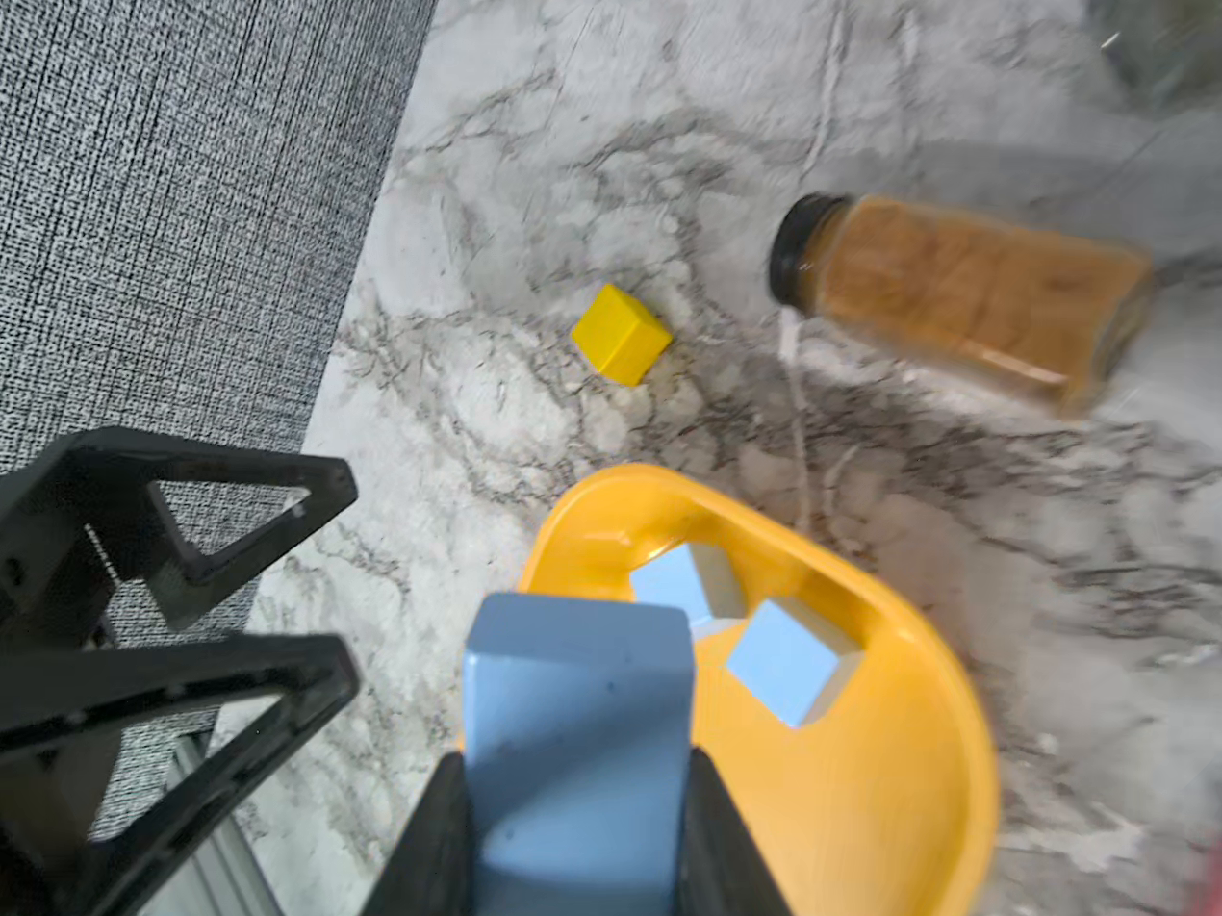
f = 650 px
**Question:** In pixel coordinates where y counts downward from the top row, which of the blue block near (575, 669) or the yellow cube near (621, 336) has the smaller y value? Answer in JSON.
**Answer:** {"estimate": "the yellow cube"}

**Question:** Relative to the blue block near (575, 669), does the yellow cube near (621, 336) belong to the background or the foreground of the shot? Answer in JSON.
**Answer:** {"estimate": "the background"}

